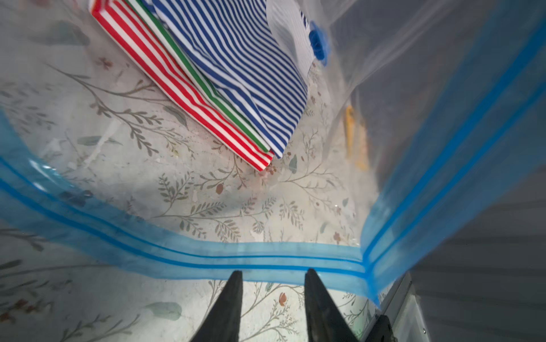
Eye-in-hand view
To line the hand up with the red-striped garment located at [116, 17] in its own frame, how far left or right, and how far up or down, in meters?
left 0.113 m, up 0.118 m
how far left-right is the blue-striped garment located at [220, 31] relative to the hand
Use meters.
left 0.051 m
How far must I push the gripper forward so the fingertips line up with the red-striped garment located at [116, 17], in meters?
0.109 m
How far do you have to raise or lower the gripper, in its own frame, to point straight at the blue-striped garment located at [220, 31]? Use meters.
up 0.117 m
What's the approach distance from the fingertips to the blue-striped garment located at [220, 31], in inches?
6.4 in
